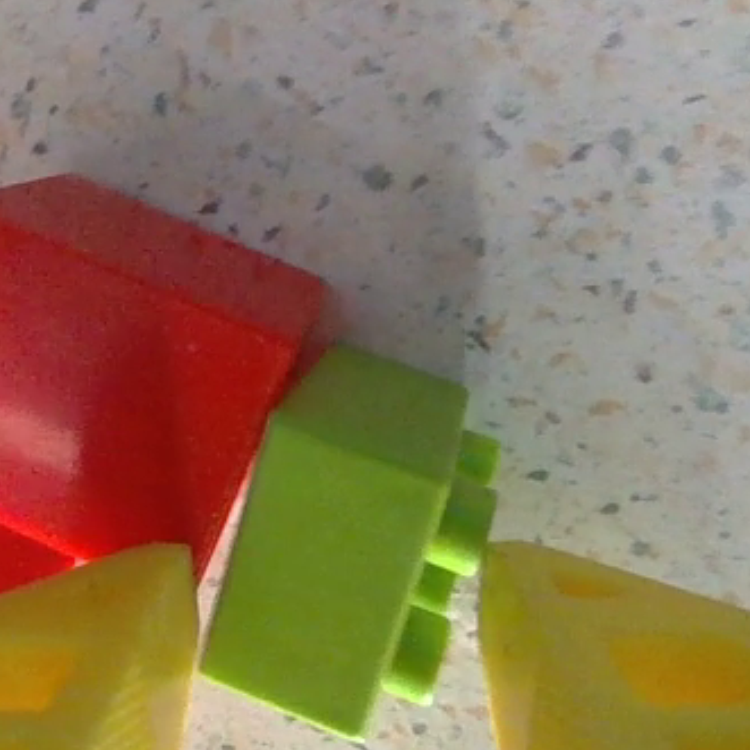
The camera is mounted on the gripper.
If a plate must go to the right of both the red lego at [82, 375] and the green lego at [356, 544] in the image, which one must it go beside, the green lego at [356, 544] or the red lego at [82, 375]?
the green lego
In a frame centered on the green lego at [356, 544] with image x pointing right, is the x coordinate of the red lego at [82, 375] negative or positive?
negative
Which is nearer to bumping into the top border of the picture: the green lego at [356, 544] or the red lego at [82, 375]?
the red lego
